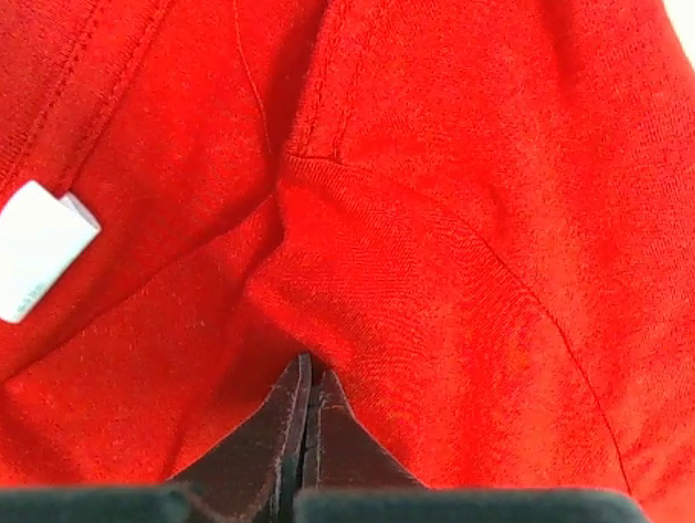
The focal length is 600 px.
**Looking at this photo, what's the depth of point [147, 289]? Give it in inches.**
5.3

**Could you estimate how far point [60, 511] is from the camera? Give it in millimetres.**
33

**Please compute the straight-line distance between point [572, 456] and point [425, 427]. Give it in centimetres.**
4.5

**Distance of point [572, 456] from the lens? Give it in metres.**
0.162

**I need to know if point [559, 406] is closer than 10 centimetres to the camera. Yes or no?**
No.

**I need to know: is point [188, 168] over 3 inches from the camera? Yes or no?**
Yes.

